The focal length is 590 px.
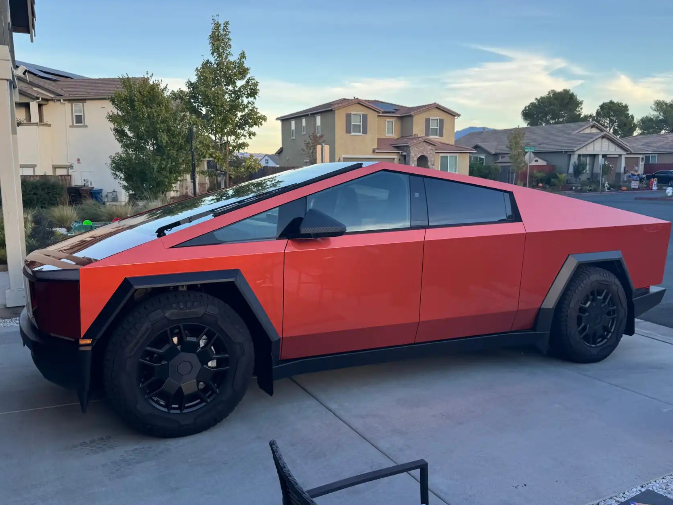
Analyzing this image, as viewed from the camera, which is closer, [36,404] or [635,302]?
[36,404]

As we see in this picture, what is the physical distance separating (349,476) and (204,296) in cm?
134

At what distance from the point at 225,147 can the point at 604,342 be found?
16679mm

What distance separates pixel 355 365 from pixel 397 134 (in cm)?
3966

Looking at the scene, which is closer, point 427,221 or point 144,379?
point 144,379

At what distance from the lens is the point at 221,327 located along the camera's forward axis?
359 cm

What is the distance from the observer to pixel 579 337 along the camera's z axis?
190 inches

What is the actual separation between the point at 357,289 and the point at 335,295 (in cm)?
16

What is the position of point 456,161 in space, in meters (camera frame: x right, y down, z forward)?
(8.64, -6.56, 42.21)

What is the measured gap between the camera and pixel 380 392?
4360 millimetres

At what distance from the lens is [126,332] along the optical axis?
11.2ft

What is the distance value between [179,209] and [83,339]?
1.45 m

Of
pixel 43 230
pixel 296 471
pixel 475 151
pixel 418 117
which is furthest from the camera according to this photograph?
pixel 475 151

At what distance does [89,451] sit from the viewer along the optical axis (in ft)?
11.5

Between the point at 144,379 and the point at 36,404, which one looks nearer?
the point at 144,379

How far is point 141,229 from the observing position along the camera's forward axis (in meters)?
4.07

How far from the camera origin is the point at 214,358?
3603mm

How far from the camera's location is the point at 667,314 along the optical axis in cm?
681

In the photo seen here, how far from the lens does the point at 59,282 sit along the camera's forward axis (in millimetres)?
3343

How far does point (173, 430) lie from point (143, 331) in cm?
65

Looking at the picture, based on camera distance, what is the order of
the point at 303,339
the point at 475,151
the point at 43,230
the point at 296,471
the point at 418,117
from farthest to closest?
the point at 475,151 → the point at 418,117 → the point at 43,230 → the point at 303,339 → the point at 296,471

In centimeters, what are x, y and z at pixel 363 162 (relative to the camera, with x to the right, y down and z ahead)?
(20, -68, 442)

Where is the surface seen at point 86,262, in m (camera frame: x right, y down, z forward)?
(-1.44, 0.06, 3.44)
